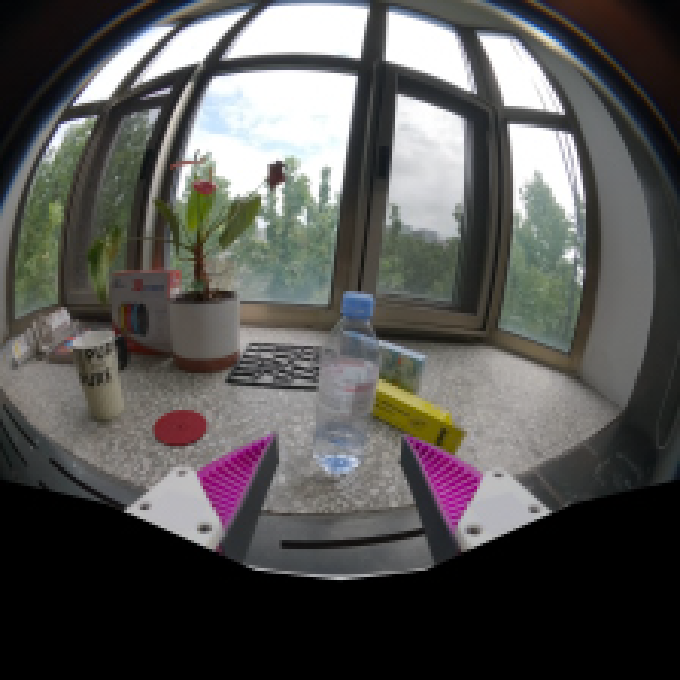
**Question:** A robot reported the small bottle at (350,356) as the less distant object compared with the potted plant at (204,320). Was that report accurate?
(A) no
(B) yes
**Answer:** B

**Question:** If the image were rotated by four quarter turns, would the potted plant at (204,320) sit on the left or right?
(A) left
(B) right
**Answer:** A

**Question:** Is pulling the small bottle at (350,356) to the right in the photo a way to move it away from the potted plant at (204,320)?
(A) no
(B) yes
**Answer:** B

**Question:** If a grayscale depth render shows close things white and distant things black, which would be blacker, the small bottle at (350,356) or the potted plant at (204,320)?
(A) the potted plant
(B) the small bottle
**Answer:** A

